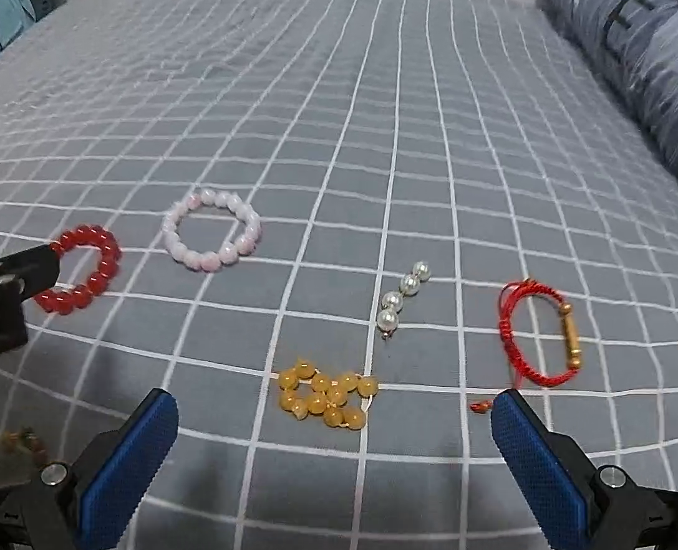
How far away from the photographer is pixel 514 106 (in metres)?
0.432

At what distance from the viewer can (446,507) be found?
0.146 metres

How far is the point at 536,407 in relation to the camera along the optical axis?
0.579 ft

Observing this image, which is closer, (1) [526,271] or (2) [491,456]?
(2) [491,456]

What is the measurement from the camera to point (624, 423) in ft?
0.551

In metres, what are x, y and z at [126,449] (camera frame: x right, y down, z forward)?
(-0.050, 0.041, 0.074)

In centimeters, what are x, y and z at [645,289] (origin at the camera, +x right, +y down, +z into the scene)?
(24.5, 1.0, 23.5)

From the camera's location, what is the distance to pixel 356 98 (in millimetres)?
402

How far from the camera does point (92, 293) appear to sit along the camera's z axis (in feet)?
0.670

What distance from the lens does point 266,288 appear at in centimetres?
21.8

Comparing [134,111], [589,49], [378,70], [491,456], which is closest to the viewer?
[491,456]

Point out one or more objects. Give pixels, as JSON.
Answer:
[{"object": "pearl string", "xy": [390, 320]}, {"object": "red bead bracelet", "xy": [88, 271]}]

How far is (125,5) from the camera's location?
2.181 ft

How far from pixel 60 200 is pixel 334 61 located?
39.0 centimetres

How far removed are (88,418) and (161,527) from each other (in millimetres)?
67

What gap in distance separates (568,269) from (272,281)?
8.15 inches

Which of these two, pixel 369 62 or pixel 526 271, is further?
pixel 369 62

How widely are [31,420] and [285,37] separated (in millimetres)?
607
